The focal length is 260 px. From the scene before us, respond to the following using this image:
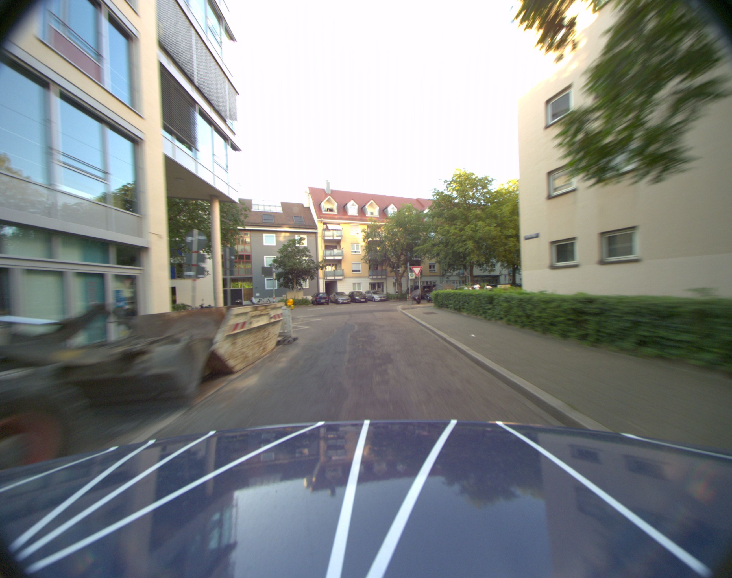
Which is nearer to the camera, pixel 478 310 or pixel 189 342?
pixel 189 342

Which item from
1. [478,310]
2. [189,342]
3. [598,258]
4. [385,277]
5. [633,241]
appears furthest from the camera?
[385,277]

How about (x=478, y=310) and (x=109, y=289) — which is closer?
(x=109, y=289)

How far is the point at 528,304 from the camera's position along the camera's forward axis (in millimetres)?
7570

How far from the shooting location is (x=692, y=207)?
22.2ft

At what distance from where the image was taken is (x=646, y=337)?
4430 mm

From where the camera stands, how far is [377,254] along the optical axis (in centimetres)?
3307

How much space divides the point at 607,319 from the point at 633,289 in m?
4.13

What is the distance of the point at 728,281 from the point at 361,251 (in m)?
33.7

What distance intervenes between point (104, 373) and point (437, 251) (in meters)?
24.3

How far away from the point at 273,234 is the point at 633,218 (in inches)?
1326

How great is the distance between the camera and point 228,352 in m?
4.82

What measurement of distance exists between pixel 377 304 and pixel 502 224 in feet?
47.1

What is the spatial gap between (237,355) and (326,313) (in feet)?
45.4

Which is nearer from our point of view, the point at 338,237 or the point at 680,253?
the point at 680,253

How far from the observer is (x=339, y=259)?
37.5m

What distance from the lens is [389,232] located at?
3051 centimetres

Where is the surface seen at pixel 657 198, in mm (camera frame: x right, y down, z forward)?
(8309, -2674, 7369)

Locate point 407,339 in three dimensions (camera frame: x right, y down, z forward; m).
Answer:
(1.30, 1.54, 8.35)

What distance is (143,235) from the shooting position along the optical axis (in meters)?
8.02

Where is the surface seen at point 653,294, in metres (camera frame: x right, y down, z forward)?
(8.35, 0.07, 7.50)

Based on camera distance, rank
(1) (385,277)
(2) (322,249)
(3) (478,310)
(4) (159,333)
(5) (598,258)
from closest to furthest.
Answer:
1. (4) (159,333)
2. (5) (598,258)
3. (3) (478,310)
4. (2) (322,249)
5. (1) (385,277)

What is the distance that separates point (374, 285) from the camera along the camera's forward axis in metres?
42.7
